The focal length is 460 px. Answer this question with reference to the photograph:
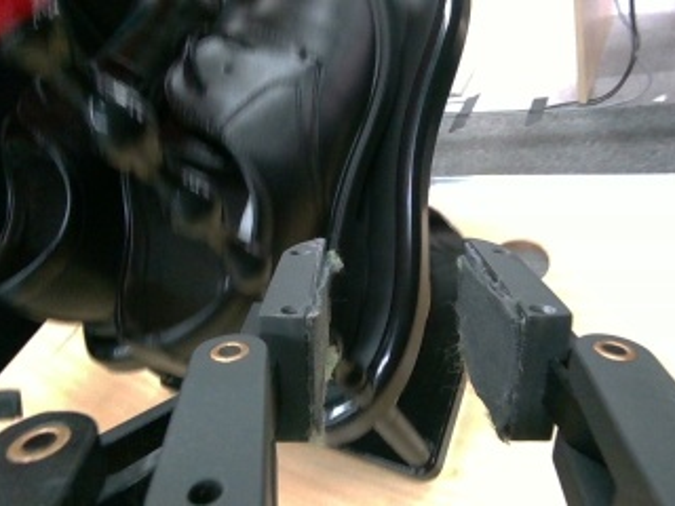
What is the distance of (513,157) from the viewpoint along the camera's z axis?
1394mm

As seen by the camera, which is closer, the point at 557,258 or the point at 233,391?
the point at 233,391

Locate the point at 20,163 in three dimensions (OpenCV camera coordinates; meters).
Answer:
(-0.200, -0.057, 0.297)

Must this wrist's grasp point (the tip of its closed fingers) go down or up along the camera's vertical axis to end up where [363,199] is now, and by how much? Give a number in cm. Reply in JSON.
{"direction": "up", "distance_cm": 3.4}

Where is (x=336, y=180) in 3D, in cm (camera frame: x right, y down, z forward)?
(0.0, -3.6, 22.8)

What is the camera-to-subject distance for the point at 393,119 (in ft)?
0.777

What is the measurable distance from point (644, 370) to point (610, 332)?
270 millimetres

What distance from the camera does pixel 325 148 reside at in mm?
221

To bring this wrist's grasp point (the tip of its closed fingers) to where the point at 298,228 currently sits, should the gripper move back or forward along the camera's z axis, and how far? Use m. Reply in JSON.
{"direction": "forward", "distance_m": 0.106}

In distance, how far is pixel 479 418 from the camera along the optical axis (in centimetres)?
29.2

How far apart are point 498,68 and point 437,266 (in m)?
1.634

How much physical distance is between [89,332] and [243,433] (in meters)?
0.321

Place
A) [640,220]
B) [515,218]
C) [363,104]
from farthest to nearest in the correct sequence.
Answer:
[515,218] > [640,220] > [363,104]

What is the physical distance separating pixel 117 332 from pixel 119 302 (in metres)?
0.022

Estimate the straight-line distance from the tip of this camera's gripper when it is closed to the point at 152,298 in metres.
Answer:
0.207

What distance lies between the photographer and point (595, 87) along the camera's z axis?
4.742 ft

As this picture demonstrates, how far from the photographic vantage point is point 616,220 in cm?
34.3

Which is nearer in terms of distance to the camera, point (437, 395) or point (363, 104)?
point (363, 104)

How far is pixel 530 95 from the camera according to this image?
1.559 m

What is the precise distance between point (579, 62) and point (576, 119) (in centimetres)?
16.9

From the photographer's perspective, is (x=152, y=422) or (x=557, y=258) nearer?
(x=152, y=422)

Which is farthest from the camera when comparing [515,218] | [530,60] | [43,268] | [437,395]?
[530,60]

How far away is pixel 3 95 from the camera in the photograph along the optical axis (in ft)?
3.560

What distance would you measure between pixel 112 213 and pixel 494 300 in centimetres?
25.3

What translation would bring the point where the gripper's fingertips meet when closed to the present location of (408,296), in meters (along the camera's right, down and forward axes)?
(0.020, 0.014, 0.107)

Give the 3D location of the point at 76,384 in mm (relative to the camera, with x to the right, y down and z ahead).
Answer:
(-272, 138, 490)

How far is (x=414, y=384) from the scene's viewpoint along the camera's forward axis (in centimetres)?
31.4
